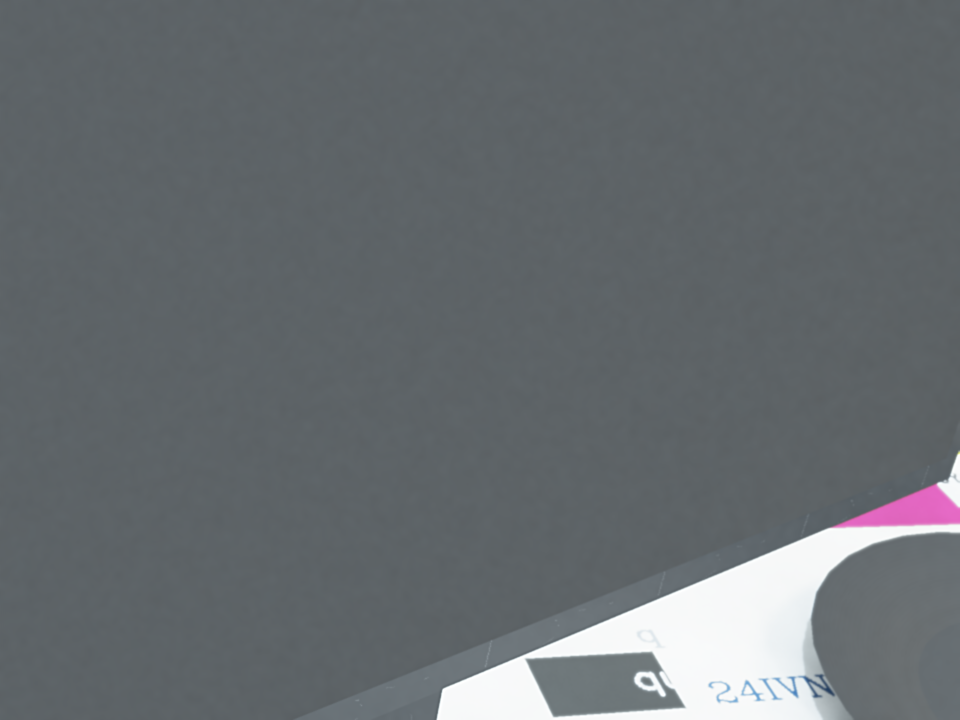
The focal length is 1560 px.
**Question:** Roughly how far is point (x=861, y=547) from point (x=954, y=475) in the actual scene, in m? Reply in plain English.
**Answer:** I'd say 0.117 m.

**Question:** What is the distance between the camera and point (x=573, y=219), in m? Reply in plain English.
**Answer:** About 0.351 m from the camera.

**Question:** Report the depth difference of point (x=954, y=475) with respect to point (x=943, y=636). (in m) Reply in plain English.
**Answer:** It's 0.153 m deeper.

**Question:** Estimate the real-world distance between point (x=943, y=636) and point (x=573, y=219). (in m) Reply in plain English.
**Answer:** Close to 0.448 m.

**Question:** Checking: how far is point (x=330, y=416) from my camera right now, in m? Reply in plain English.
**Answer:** 0.328 m, roughly.

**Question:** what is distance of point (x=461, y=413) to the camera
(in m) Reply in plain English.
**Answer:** 0.356 m or so.

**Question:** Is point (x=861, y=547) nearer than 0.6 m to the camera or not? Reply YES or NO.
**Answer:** NO

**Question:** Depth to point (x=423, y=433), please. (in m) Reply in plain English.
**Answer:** Depth: 0.350 m.

